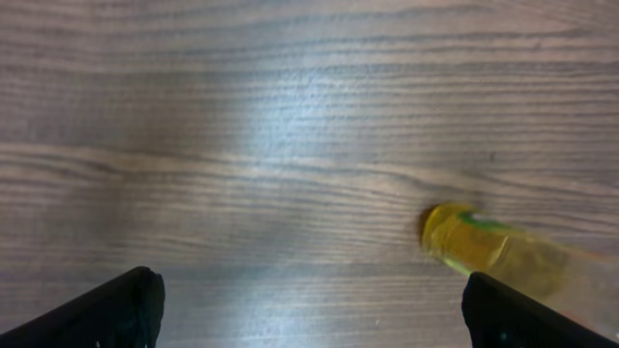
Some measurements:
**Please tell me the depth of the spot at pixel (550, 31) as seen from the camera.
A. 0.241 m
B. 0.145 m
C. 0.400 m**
A

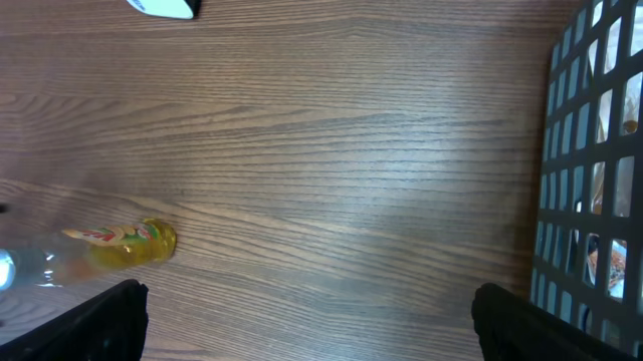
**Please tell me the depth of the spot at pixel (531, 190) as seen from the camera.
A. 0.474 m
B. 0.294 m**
B

